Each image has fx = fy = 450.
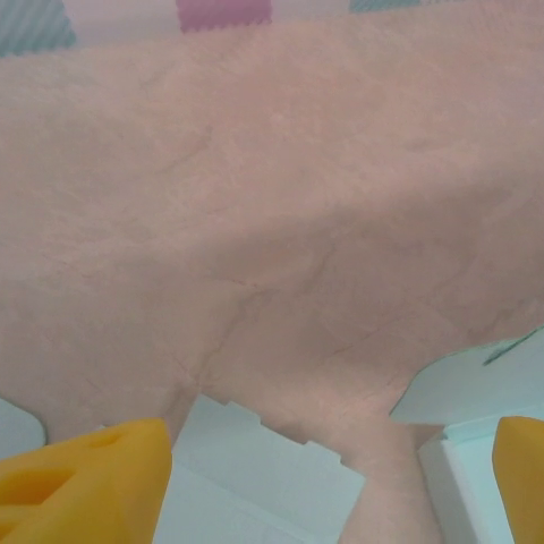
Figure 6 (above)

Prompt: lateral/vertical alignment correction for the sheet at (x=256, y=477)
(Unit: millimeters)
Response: Translate 37 mm left and 123 mm down.

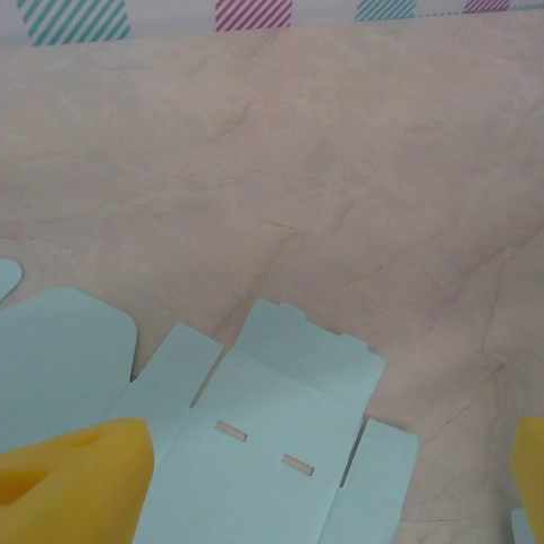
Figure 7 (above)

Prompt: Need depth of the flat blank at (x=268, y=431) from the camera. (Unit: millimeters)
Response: It's about 274 mm away.

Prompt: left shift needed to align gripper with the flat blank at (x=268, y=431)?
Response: yes

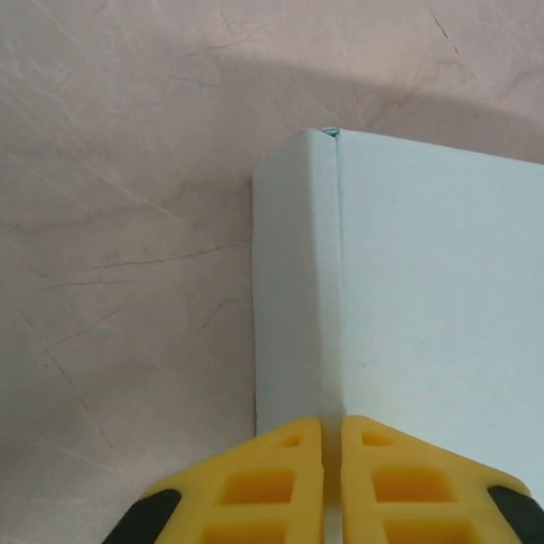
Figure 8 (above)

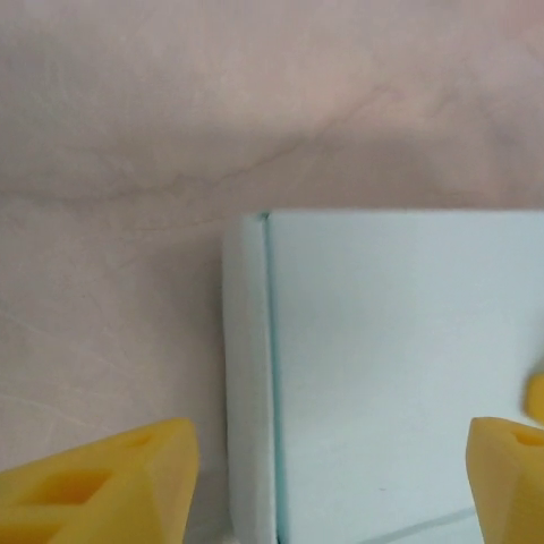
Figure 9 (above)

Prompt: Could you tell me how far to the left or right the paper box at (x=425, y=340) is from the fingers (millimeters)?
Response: That's 32 mm right.

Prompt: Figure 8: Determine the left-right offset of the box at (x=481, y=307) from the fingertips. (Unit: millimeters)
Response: Roughly 40 mm right for the box at (x=481, y=307).

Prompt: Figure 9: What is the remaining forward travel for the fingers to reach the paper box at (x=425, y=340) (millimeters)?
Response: 55 mm more.

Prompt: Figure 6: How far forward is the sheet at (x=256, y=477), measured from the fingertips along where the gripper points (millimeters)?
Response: 91 mm in the pointing direction.

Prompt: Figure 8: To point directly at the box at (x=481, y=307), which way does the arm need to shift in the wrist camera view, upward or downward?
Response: It's up.

